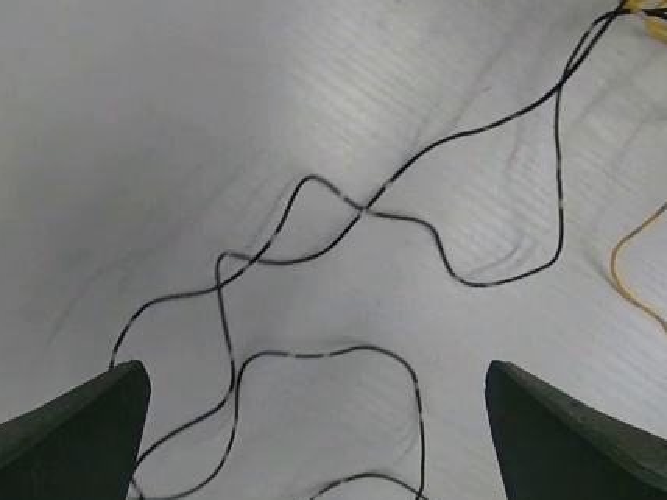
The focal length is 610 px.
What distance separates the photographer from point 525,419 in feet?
0.397

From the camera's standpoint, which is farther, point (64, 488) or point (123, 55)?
point (123, 55)

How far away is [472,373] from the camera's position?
0.240 meters

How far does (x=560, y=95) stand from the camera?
218 mm

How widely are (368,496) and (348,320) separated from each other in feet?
0.266

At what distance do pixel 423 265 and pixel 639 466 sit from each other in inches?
5.87

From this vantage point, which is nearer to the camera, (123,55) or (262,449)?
(123,55)

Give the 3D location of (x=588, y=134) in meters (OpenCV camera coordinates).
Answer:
(0.088, -0.040, 0.221)

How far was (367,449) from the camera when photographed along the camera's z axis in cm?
24.6

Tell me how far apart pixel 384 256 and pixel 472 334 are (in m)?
0.047

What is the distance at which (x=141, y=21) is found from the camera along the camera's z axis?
20.4cm

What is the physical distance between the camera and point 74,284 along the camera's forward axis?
0.220 m

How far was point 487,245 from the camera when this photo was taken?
0.228 m

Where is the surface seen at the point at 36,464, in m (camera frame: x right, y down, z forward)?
(-0.046, 0.033, 0.089)

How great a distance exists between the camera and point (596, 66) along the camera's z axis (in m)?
0.217

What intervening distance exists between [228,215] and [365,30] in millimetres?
78

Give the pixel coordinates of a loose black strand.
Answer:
(335, 359)

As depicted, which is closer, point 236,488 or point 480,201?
point 480,201
